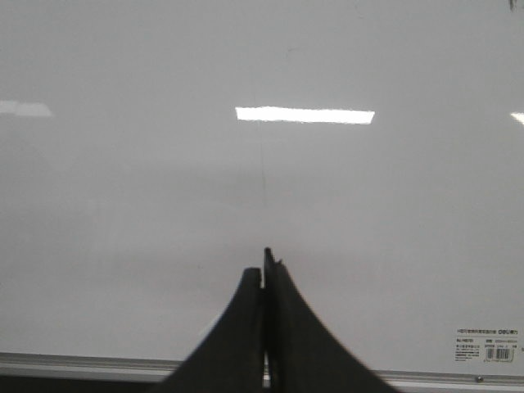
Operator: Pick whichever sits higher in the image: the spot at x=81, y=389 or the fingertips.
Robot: the fingertips
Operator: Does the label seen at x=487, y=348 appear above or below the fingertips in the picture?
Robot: below
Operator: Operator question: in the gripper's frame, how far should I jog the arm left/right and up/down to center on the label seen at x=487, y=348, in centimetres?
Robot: right by 18 centimetres, then down by 17 centimetres
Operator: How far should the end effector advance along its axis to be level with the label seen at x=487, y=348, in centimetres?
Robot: 17 centimetres
